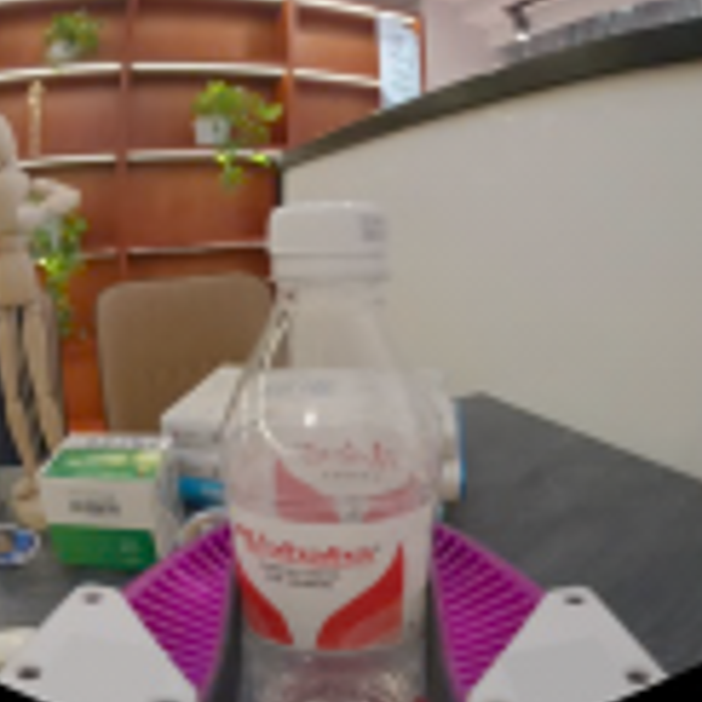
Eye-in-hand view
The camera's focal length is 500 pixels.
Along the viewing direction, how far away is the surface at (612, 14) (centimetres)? Approx. 181.7 cm.
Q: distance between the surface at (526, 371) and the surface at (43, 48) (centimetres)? Approx. 251.1 cm.
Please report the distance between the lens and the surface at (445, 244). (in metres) Approx. 0.710 m.
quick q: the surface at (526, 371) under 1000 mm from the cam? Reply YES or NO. YES.
